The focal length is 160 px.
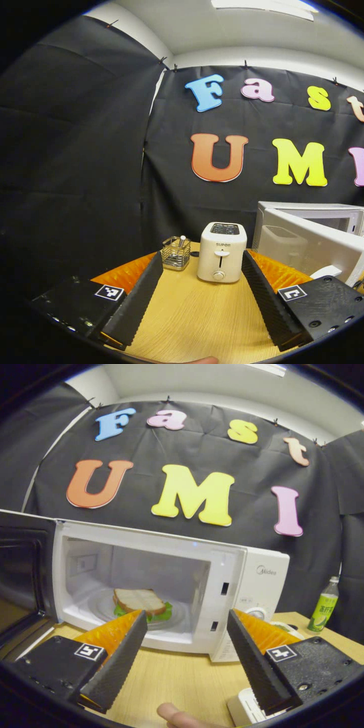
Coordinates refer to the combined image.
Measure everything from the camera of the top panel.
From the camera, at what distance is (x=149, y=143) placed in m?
0.907

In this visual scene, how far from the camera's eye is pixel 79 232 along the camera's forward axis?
1.919ft

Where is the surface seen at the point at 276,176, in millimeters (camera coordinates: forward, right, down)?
(753, 501, -38)

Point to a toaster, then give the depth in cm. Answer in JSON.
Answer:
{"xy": [221, 252], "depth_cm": 34.6}

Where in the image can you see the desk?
[199, 318]

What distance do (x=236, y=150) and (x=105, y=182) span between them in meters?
0.698

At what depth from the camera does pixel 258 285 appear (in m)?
0.082

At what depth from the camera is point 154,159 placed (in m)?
0.889

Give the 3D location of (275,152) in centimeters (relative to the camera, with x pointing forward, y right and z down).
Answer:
(76.9, 51.0, -18.7)

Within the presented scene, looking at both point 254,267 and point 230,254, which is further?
point 230,254

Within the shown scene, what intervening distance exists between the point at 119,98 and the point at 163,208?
737 millimetres

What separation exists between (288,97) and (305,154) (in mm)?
472

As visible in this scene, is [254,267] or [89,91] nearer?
[254,267]

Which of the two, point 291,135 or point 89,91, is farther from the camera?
point 291,135

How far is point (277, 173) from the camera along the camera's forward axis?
0.754 m

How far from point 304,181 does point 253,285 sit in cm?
87.1

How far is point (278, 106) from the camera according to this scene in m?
0.784

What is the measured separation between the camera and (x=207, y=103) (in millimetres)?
914

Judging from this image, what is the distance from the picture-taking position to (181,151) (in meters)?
0.889
